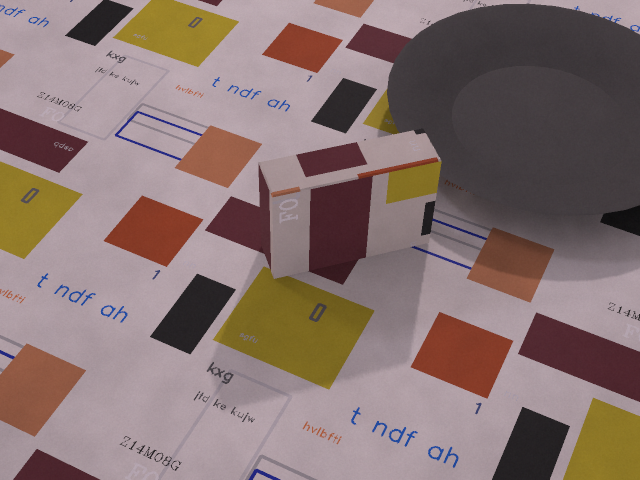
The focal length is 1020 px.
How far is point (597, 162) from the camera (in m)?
0.592
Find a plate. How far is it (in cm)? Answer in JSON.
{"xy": [527, 106], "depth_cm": 62.3}
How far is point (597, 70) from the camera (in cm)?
64.2
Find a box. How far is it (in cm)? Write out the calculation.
Location: (347, 202)
Edges: (260, 221), (437, 185)
Apparent span = √((437 − 260)² + (221 − 185)²) = 181 px
Physical span ≈ 9.3 cm
Depth = focal length × physical span / apparent span = 1020 × 9.3 / 181 = 52.4 cm
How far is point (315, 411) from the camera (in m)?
0.482
